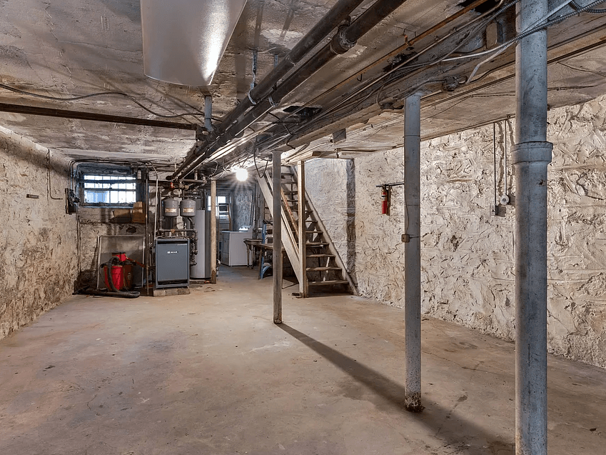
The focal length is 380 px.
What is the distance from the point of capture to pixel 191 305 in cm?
529

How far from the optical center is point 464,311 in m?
4.19

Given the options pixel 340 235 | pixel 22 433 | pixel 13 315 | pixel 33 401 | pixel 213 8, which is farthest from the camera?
pixel 340 235

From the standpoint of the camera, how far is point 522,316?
159 cm

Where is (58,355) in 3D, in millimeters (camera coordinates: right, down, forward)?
(-2161, 1124, 3301)

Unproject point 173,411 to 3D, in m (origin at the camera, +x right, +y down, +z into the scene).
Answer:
(-0.80, 1.13, 2.35)

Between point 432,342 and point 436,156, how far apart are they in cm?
207

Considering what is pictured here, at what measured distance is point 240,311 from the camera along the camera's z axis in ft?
16.2

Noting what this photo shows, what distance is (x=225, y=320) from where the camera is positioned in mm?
4462

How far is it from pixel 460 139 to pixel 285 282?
4084 mm

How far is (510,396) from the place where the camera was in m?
2.57

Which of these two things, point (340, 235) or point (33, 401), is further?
point (340, 235)

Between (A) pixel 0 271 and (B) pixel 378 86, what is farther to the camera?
(A) pixel 0 271

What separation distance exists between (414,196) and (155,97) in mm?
2121

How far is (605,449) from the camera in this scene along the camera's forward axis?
2.03 meters

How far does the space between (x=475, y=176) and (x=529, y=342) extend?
108 inches

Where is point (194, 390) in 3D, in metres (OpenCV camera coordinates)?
(-0.76, 1.13, 2.65)

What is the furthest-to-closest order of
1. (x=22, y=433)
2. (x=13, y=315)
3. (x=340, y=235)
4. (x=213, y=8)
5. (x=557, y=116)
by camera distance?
(x=340, y=235) → (x=13, y=315) → (x=557, y=116) → (x=22, y=433) → (x=213, y=8)

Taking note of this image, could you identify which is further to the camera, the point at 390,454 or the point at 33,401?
the point at 33,401

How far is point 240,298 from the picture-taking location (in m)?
5.71

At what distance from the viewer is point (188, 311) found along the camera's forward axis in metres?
4.90

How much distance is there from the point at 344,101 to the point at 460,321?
2.80 metres

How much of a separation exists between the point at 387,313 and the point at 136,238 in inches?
187
